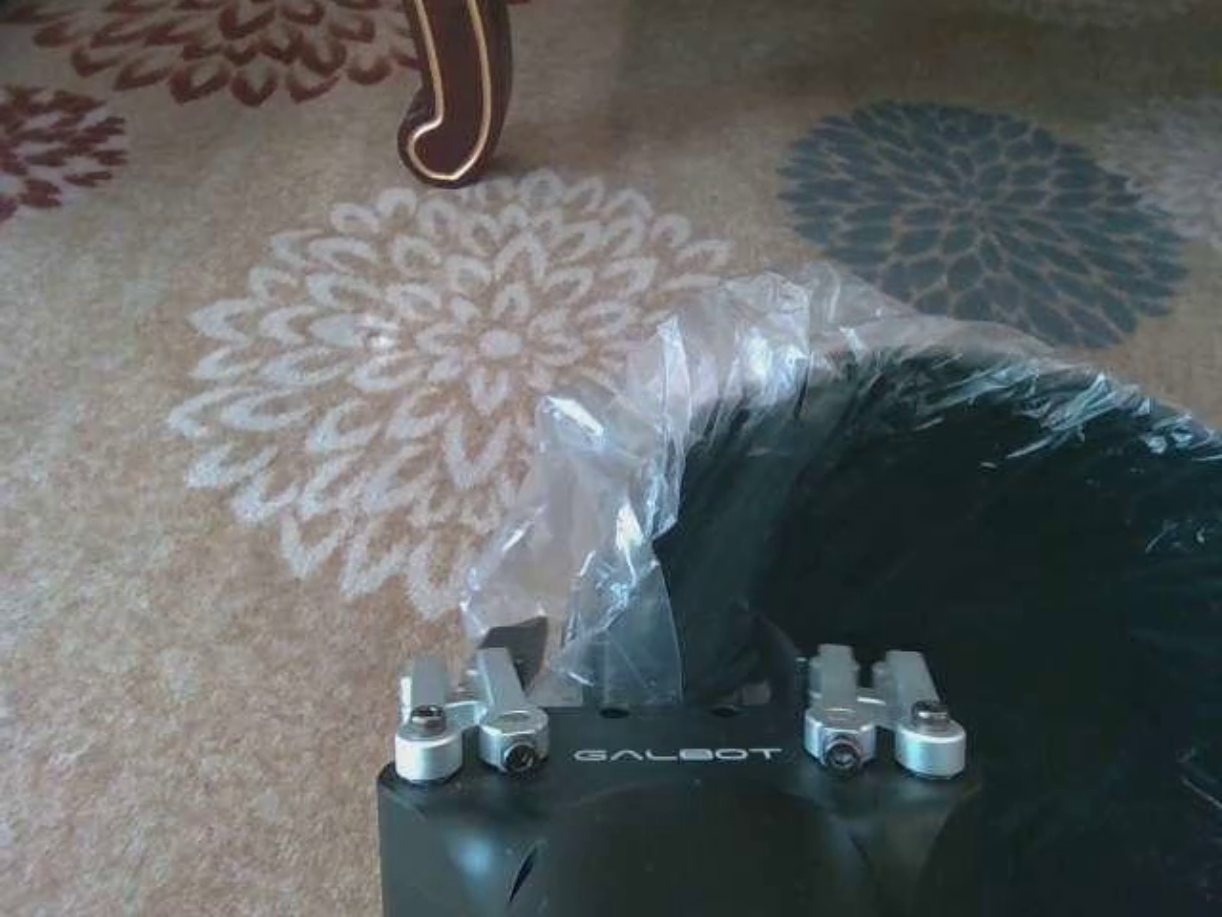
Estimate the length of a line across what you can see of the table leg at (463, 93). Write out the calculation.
Real size ≈ 7.4 cm
Edges: (419, 91), (509, 96)
Size in the image = sqrt((509 - 419)^2 + (96 - 91)^2) = 90 px
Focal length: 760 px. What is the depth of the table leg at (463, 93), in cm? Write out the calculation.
Depth = focal length * real size / size in the image = 760 * 7.4 / 90 = 62.5 cm
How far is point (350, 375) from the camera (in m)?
0.541
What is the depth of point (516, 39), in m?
0.838
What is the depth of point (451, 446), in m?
0.511
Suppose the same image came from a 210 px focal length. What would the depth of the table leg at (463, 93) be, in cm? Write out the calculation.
Depth = focal length * real size / size in the image = 210 * 7.4 / 90 = 17.3 cm
